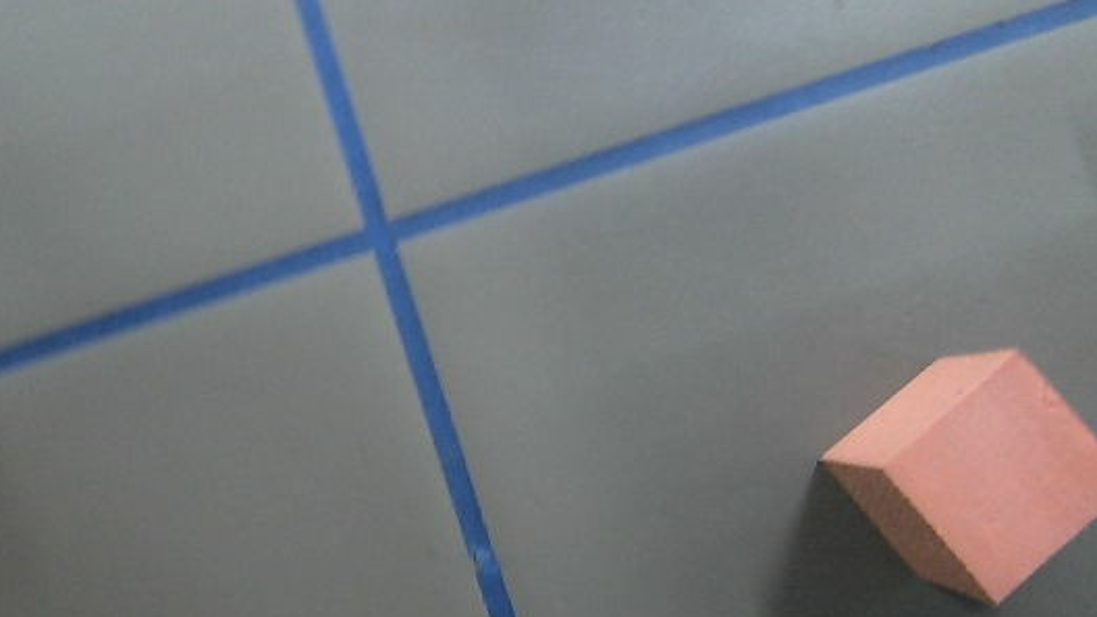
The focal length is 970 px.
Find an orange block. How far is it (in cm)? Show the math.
Position in the image: (977, 470)
Edge pixels: (892, 545), (1063, 400)
Apparent size = sqrt((1063 - 892)^2 + (545 - 400)^2) = 224 px
Actual size ≈ 7.9 cm
Depth = focal length * actual size / apparent size = 970 * 7.9 / 224 = 34.2 cm
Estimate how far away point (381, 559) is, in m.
0.381
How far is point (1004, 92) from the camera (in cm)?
38.8
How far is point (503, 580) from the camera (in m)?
0.380
